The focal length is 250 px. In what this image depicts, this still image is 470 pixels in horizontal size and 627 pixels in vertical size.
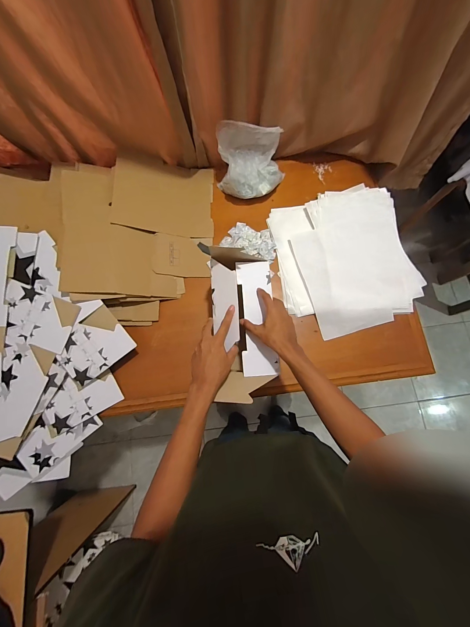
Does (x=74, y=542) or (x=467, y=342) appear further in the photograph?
(x=467, y=342)

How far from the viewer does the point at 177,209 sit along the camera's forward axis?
0.842 meters

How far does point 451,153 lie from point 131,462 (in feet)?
8.161

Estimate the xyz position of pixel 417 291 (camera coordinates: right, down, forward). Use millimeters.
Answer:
(545, -64, 757)

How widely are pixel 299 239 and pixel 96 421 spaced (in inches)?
31.87

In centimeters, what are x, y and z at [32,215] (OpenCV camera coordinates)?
(-60.3, -29.2, 75.4)

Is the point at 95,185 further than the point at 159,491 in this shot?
Yes

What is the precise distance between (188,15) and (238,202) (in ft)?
1.425

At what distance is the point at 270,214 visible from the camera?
2.794 feet

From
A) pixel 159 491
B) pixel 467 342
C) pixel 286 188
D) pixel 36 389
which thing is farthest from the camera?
pixel 467 342

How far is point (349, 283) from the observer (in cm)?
75.7

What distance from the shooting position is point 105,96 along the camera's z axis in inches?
24.41

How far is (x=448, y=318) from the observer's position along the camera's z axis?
5.166 feet

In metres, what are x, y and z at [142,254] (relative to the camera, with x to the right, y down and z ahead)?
(-0.281, -0.180, 0.768)

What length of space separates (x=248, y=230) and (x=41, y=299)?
62.9 centimetres

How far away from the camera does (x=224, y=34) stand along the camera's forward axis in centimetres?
55.8

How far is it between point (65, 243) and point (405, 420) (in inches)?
71.10

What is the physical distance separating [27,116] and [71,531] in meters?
1.407

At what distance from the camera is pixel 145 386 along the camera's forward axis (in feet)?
2.455

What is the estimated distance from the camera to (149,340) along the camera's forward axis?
2.508 ft

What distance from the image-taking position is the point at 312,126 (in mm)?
780

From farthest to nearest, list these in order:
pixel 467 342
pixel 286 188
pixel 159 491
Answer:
pixel 467 342, pixel 286 188, pixel 159 491

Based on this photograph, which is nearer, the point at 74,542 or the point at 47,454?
the point at 47,454
